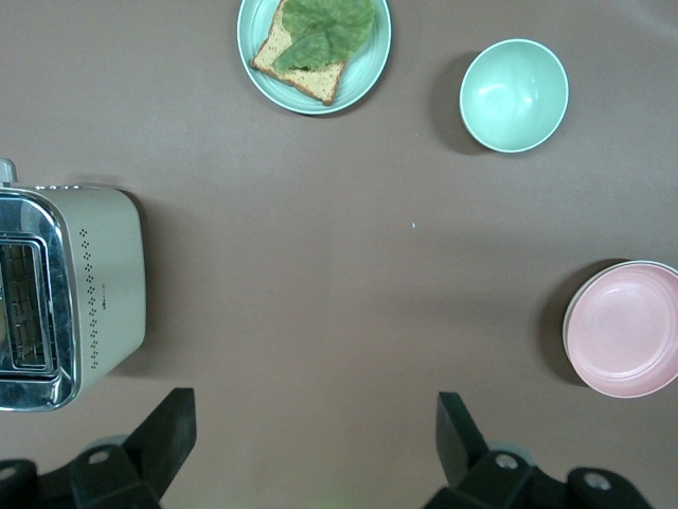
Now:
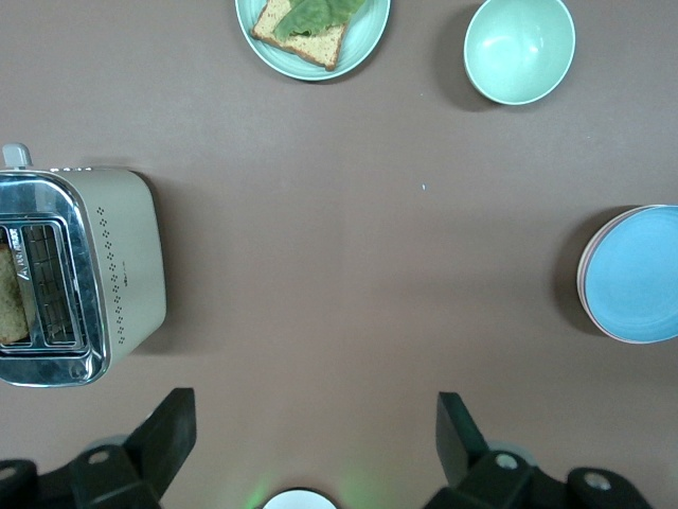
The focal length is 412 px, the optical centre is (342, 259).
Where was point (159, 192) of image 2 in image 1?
[147, 212]
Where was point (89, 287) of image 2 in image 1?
[64, 311]
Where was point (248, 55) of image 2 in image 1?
[246, 85]
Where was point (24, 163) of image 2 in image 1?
[9, 179]
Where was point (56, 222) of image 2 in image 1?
[36, 242]
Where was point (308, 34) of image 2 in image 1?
[307, 69]
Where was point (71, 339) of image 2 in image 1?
[41, 362]
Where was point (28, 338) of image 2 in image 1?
out of view
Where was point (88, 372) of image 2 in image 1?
[56, 397]
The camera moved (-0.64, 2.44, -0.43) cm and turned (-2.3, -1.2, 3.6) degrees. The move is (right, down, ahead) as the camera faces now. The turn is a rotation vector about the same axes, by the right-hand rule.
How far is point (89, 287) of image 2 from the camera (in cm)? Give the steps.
In image 1: (64, 311)
Lens distortion: small
Corrected for the turn = (64, 311) rotated by (2.3, 1.2, -3.6) degrees = (81, 310)
Disparity in y = 310 - 287 = 23 px
Pixels from centre = 310 - 259 = 51 px
Depth = (focal length * move down - pixels from centre * move ahead) / disparity = (412 * 2.44 - 51 * (-0.43)) / 23 = (1005.28 - (-21.93)) / 23 = 1027.21 / 23 = 44.7 cm
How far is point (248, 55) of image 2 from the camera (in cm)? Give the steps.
In image 1: (246, 85)
Lens distortion: small
Corrected for the turn = (246, 85) rotated by (2.3, 1.2, -3.6) degrees = (242, 72)
Disparity in y = 72 - 55 = 17 px
Pixels from centre = 72 - 259 = -187 px
Depth = (focal length * move down - pixels from centre * move ahead) / disparity = (412 * 2.44 - (-187) * (-0.43)) / 17 = (1005.28 - 80.41) / 17 = 924.87 / 17 = 54.4 cm
